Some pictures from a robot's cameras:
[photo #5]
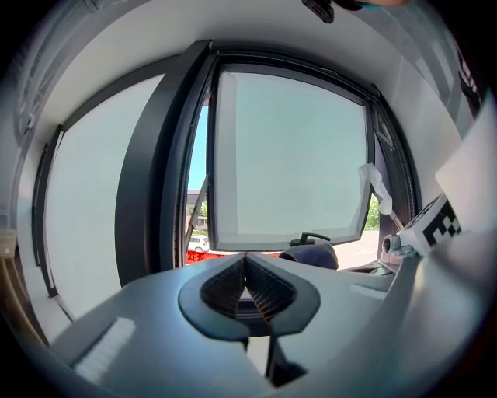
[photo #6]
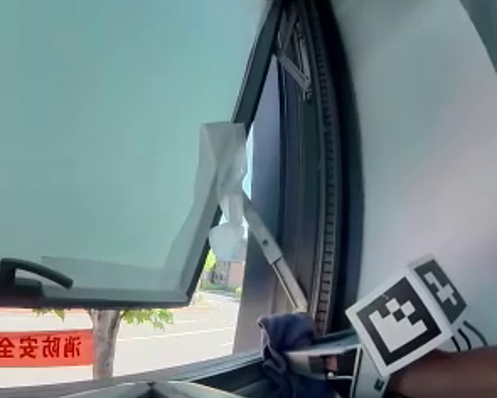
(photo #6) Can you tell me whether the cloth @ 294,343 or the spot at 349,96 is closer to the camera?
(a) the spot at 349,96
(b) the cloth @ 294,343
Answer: (b) the cloth @ 294,343
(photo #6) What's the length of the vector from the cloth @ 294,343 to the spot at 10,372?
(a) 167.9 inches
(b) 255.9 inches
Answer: (a) 167.9 inches
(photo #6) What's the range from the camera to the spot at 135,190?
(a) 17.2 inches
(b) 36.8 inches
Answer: (a) 17.2 inches
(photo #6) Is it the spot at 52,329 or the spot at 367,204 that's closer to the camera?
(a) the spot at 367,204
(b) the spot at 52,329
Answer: (a) the spot at 367,204
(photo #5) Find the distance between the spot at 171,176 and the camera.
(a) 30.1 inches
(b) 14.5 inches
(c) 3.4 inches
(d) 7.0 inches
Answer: (d) 7.0 inches
